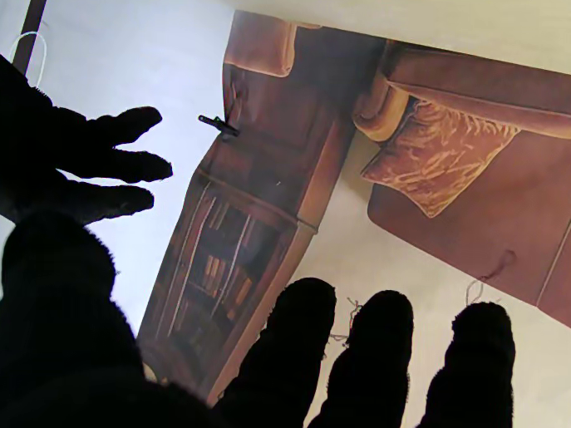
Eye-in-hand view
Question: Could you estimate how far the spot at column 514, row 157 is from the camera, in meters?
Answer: 0.751m

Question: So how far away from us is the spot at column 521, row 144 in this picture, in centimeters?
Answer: 74.7cm

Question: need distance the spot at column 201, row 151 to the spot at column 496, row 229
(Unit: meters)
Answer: 0.697m

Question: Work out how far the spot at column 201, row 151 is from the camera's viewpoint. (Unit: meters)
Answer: 1.130m

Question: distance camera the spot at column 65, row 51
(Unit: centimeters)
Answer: 92.2cm

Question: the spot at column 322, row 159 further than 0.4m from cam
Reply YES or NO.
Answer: YES

